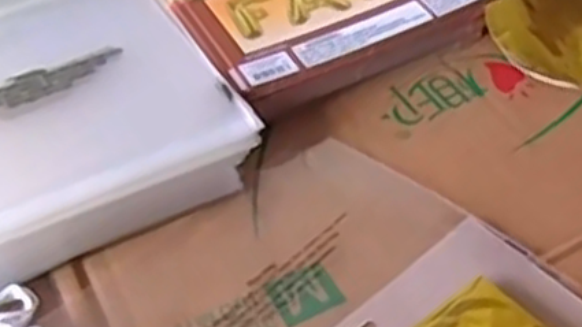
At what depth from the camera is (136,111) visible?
0.581m

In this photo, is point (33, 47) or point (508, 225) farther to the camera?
point (33, 47)

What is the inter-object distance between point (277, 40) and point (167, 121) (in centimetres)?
10.0

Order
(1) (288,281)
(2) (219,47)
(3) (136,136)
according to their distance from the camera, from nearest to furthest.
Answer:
(1) (288,281) < (3) (136,136) < (2) (219,47)

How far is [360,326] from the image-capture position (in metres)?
0.478

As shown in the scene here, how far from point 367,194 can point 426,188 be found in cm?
3.3

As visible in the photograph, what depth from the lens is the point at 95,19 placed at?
0.665 m

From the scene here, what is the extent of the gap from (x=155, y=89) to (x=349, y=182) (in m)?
0.134

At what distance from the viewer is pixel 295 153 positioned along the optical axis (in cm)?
58.7

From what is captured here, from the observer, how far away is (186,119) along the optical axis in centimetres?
56.6

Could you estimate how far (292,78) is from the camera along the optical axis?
594 mm

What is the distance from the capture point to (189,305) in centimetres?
50.7

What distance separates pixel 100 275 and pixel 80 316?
1.12 inches

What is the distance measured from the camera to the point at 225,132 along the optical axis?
21.86 inches

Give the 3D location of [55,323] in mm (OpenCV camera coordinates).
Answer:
(-122, 83, 512)

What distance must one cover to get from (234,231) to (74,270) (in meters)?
0.089

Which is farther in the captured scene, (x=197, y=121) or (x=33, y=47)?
(x=33, y=47)

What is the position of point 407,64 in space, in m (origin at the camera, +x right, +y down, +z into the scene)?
(0.077, -0.065, 0.635)

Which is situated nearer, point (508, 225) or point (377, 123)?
point (508, 225)

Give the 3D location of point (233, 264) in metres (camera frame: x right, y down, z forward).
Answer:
(-0.031, 0.054, 0.523)

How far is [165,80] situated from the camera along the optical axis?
600 mm

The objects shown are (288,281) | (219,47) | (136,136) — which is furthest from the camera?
(219,47)

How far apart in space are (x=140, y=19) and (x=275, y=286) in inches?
9.39
